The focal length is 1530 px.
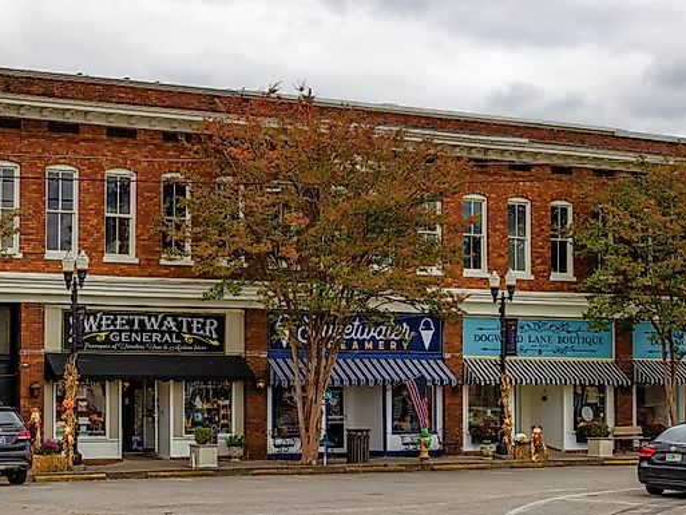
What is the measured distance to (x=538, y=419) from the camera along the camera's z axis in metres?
45.4

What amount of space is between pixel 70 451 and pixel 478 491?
1017 cm

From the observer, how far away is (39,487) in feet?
92.5

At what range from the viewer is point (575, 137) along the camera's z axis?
152 ft

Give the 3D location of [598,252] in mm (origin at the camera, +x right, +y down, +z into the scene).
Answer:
(7291, -153, 43915)

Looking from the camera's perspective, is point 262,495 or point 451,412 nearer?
point 262,495

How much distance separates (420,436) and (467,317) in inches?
150

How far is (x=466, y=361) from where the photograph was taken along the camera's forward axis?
42612mm

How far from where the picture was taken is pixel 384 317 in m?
37.4

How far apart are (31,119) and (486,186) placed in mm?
13360

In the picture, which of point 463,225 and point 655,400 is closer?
point 463,225

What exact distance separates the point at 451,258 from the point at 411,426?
6.79 m

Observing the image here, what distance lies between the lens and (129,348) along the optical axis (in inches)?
1491

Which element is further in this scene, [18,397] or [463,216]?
[463,216]

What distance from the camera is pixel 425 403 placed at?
42.0 m

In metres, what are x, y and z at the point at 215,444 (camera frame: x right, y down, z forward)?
(-3.08, 4.53, 37.12)

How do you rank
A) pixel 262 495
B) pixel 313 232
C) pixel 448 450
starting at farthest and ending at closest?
pixel 448 450 → pixel 313 232 → pixel 262 495

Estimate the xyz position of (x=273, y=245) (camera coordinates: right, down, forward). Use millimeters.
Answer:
(-1638, -284, 36137)

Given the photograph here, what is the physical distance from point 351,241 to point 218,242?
3.17m

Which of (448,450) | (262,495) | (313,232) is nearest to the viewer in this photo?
(262,495)

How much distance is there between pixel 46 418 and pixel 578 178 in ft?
57.1

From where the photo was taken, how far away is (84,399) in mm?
37605

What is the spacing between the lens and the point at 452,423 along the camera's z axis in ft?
140
